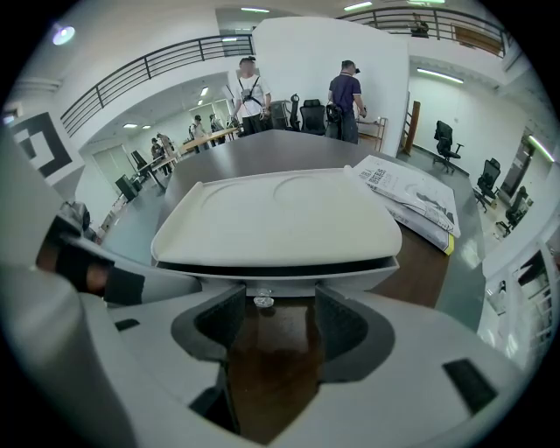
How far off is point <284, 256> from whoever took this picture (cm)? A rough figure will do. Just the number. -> 10
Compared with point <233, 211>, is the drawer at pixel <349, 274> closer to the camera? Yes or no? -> Yes
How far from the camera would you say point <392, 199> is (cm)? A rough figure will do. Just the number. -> 21
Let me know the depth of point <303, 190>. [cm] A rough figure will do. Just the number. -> 16
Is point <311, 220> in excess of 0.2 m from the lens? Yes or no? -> No
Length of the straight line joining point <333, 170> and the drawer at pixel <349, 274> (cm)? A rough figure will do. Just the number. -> 15
